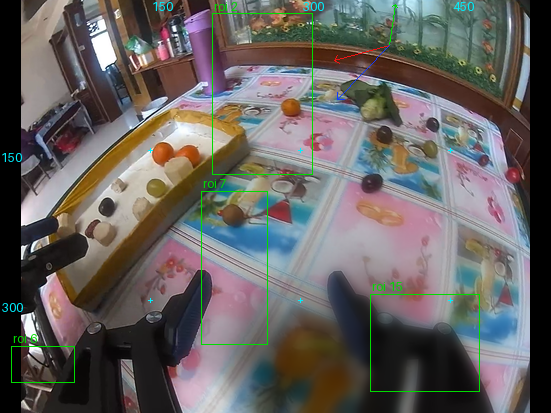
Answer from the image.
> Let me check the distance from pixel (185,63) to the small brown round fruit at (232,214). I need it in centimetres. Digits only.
153.0
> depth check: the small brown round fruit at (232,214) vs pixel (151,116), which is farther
pixel (151,116)
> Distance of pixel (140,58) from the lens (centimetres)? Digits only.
133.4
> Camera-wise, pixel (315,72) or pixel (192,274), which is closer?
pixel (192,274)
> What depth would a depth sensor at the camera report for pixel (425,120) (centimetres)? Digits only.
32.7
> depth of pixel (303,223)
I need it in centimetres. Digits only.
21.2
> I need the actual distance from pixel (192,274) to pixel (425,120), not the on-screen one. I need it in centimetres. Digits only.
45.7
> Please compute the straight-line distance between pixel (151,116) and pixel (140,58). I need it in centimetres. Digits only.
168.5
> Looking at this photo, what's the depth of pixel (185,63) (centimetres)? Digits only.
119.7
